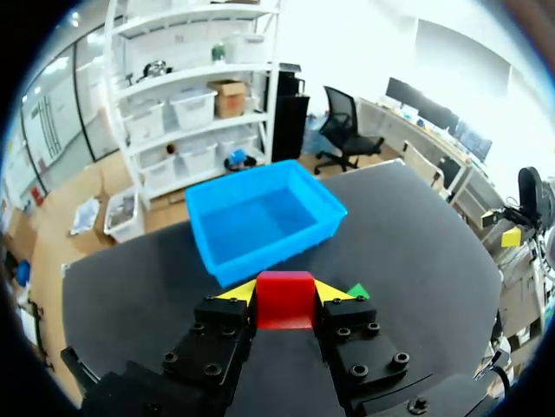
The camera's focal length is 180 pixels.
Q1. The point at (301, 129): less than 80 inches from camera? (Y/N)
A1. Y

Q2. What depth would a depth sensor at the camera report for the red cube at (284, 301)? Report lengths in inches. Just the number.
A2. 3.8

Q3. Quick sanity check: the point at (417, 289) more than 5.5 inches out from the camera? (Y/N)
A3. Y

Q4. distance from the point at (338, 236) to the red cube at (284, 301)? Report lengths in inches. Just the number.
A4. 10.6

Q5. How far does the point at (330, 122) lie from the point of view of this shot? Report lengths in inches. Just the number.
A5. 61.4

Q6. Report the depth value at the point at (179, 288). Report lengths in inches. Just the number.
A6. 9.2

